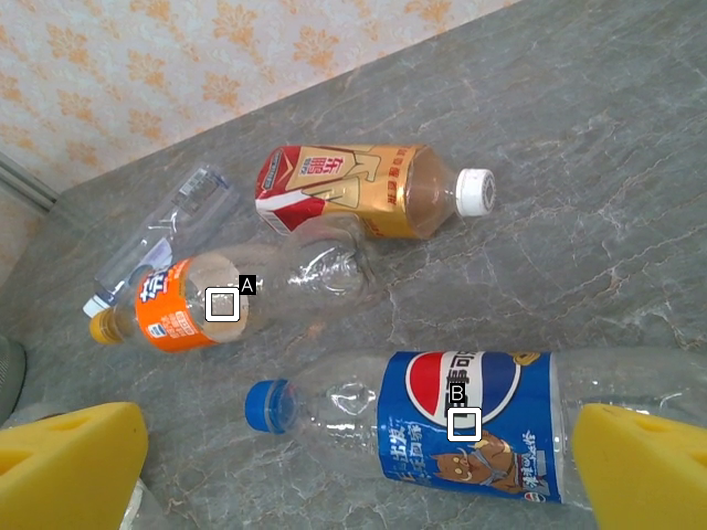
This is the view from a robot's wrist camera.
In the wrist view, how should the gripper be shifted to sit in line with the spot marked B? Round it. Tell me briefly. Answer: It needs 4cm right and 7cm down.
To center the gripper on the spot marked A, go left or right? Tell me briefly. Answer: Left, as far as I can tell.
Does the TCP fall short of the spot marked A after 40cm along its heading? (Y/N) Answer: N
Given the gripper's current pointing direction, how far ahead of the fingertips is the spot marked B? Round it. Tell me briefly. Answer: Still 7cm.
